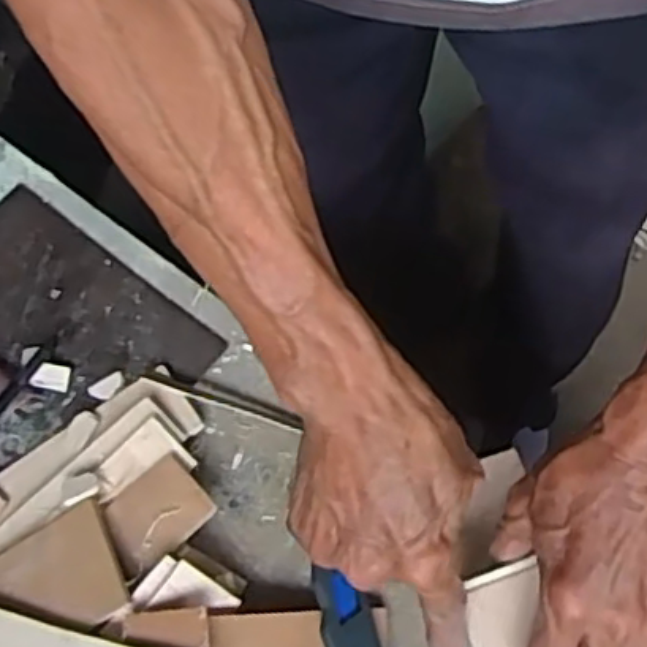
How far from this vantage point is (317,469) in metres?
0.385

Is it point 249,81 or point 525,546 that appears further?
point 525,546

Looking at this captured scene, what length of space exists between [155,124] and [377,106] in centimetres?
34.4

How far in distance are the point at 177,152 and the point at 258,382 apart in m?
0.240

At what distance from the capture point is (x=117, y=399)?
1.725 feet

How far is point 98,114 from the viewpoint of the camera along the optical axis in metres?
0.309

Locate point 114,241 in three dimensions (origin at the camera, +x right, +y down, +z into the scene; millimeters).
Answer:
(-131, -52, 573)

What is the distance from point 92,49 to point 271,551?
298 millimetres

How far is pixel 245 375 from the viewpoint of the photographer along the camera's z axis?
0.538 meters

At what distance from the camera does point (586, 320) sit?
0.780 m

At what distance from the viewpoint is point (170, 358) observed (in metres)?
0.537

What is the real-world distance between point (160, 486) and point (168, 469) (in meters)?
0.010

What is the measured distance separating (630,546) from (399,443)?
4.37 inches

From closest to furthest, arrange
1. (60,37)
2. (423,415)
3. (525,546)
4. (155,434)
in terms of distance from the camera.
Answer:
(60,37) → (423,415) → (525,546) → (155,434)

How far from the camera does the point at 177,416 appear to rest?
1.699ft

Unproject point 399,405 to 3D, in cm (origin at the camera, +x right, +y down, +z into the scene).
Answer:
(3.2, 3.4, 37.0)

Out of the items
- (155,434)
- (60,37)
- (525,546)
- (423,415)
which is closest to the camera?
(60,37)

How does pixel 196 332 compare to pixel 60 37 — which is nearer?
pixel 60 37

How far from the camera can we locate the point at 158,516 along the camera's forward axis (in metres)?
0.485

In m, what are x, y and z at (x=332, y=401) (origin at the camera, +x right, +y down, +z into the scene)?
(0.004, 0.032, 0.368)

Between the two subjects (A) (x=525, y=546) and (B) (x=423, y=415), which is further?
(A) (x=525, y=546)

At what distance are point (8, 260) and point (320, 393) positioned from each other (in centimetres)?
29.3

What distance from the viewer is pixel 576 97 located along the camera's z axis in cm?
50.7
